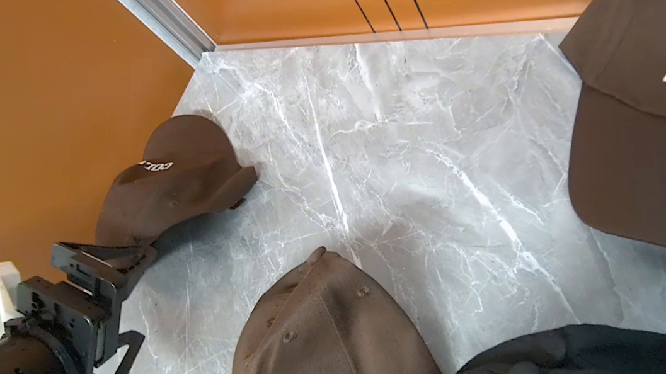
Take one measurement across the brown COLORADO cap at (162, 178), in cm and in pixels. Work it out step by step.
Physical span ≈ 15.8 cm
Endpoints: (103, 204), (233, 149)
Span in pixels = √((233 − 103)² + (204 − 149)²) = 141 px
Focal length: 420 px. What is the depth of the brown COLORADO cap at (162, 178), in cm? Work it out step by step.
Distance = focal length × physical span / span in pixels = 420 × 15.8 / 141 = 47.1 cm
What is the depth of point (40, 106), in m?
0.556
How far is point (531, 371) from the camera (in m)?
0.179
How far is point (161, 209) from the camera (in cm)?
42.6
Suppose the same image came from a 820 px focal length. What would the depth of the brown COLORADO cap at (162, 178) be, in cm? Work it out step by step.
Distance = focal length × physical span / span in pixels = 820 × 15.8 / 141 = 91.9 cm
